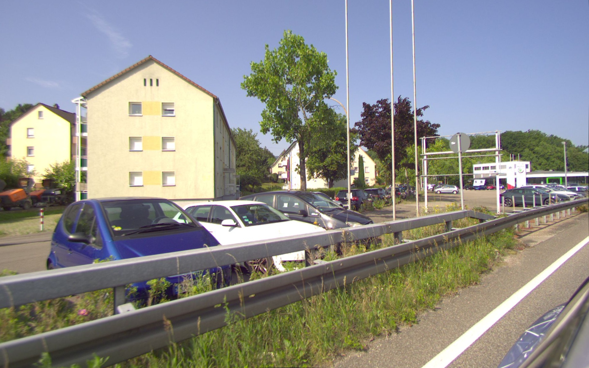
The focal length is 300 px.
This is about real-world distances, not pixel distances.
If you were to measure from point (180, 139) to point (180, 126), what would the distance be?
1.00 m

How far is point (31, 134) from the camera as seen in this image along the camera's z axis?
158ft

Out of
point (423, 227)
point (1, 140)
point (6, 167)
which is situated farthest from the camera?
point (1, 140)

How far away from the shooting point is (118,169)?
23.0 m

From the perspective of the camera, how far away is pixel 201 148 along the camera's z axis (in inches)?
936

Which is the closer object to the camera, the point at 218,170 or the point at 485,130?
the point at 485,130

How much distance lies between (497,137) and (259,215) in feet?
48.2

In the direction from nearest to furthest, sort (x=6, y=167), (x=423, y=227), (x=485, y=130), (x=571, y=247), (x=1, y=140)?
(x=423, y=227) < (x=571, y=247) < (x=485, y=130) < (x=6, y=167) < (x=1, y=140)

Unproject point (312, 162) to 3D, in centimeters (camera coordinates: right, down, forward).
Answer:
(321, -251, 4396)

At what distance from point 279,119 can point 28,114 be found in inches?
2172

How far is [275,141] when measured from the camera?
12.0 m

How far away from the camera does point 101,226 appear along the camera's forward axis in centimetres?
494

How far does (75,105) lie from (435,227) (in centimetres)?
2745

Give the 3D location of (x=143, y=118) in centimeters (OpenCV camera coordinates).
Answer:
(-1127, -459, 2332)

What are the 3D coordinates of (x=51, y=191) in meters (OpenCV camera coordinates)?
(-21.80, 0.95, 27.74)

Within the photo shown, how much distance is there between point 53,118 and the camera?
4779cm

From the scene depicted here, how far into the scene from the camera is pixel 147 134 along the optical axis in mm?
23325

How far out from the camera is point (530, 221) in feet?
34.7

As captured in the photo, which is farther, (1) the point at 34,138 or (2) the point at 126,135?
(1) the point at 34,138

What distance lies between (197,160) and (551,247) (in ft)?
70.6

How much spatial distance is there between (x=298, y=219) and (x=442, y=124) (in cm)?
2449

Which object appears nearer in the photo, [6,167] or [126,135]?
[126,135]

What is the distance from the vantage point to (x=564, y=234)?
29.1 feet
